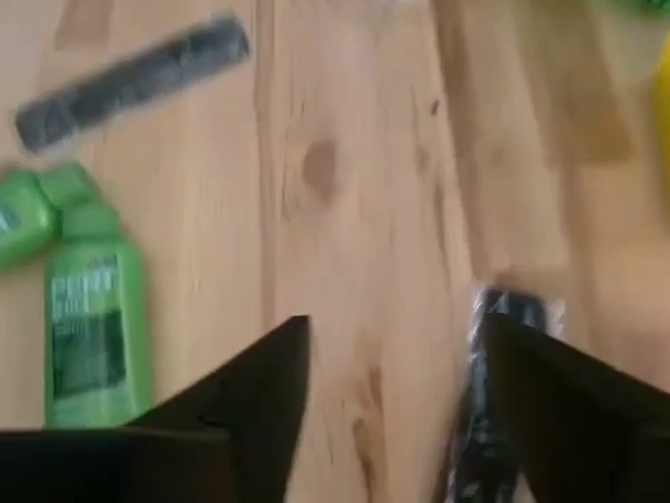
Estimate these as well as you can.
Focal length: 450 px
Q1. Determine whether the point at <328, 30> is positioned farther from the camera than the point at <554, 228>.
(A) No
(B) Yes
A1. B

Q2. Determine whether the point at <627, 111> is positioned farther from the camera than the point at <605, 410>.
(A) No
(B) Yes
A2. B

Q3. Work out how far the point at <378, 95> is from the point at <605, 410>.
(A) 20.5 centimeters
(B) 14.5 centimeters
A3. A

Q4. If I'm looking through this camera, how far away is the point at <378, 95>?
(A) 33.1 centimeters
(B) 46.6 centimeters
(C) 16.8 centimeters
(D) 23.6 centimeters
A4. D

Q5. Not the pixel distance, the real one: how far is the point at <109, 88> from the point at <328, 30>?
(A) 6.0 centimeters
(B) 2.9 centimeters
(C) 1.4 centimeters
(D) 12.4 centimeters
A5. D

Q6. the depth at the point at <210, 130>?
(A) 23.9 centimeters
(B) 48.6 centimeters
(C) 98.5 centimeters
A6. A

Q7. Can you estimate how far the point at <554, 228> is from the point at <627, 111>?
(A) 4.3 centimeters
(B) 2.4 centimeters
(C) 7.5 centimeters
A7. C

